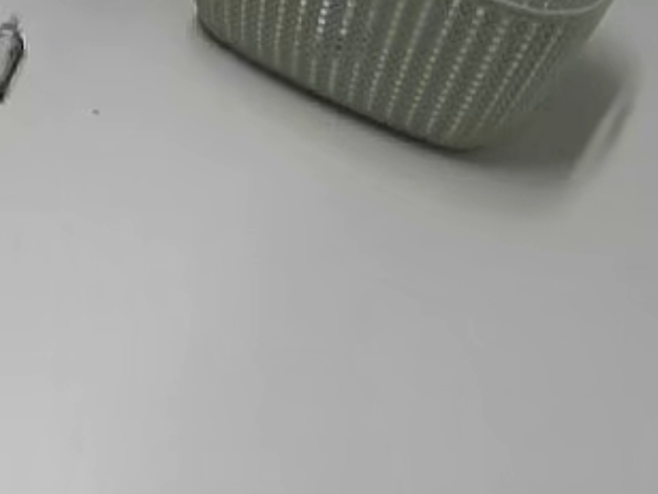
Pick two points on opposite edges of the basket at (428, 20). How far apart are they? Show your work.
Real size ≈ 18.8 cm
Edges: (204, 31), (594, 31)
Size in the image = 594 − 204 = 390 px
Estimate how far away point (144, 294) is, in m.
0.435
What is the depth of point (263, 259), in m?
0.454
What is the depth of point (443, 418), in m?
0.411
